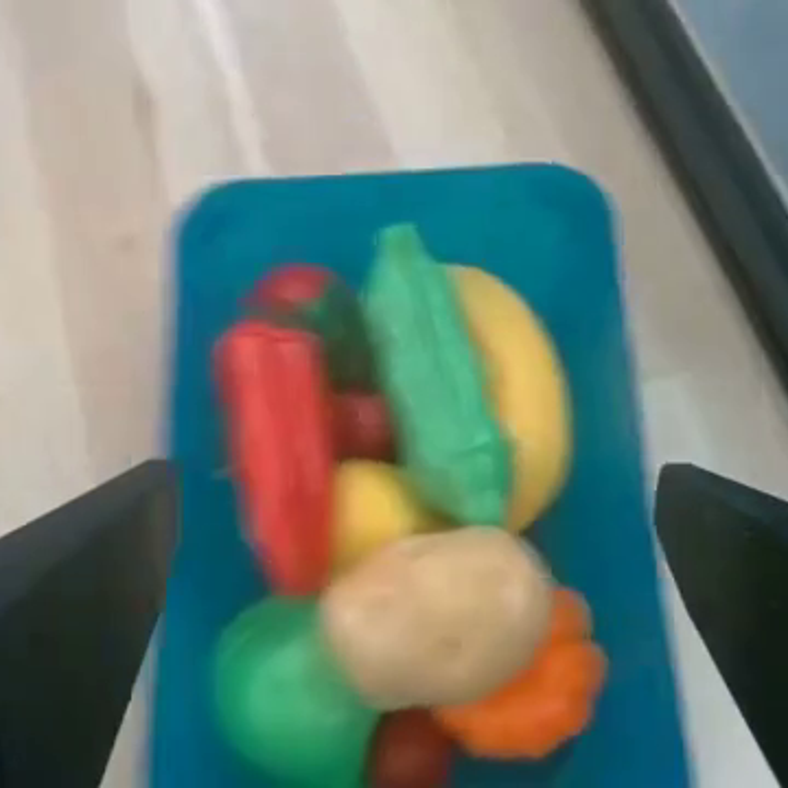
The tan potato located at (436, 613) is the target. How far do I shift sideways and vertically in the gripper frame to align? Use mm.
right by 12, down by 52
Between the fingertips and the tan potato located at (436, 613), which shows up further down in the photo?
the tan potato located at (436, 613)
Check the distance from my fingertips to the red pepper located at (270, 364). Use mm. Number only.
92
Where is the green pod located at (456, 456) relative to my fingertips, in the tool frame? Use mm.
right by 21, down by 30, forward by 81
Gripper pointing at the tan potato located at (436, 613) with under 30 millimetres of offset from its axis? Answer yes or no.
no
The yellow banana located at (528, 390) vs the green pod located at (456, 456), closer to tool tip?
green pod
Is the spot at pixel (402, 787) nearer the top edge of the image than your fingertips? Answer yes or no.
no
